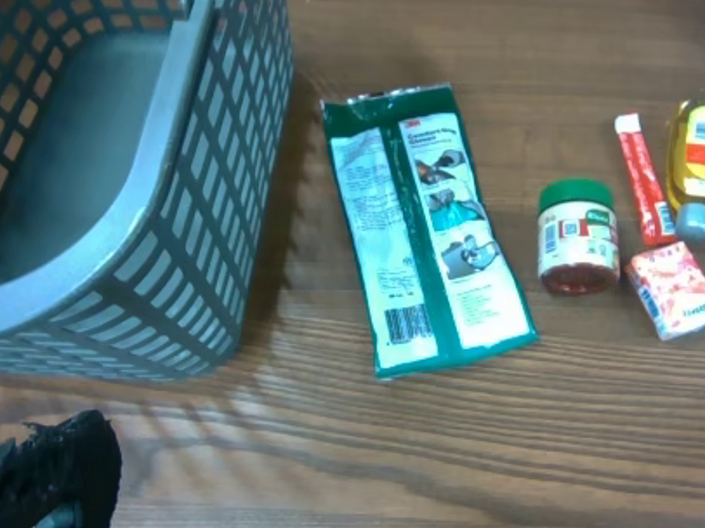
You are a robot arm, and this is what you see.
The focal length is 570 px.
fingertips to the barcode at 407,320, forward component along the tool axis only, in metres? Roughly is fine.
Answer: 0.33 m
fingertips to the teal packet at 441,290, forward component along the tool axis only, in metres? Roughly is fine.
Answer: 0.35 m
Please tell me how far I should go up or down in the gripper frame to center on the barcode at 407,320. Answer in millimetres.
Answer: 195 mm down
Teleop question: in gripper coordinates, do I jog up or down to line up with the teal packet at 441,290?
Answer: down
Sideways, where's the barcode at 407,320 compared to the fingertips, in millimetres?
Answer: 26 mm left
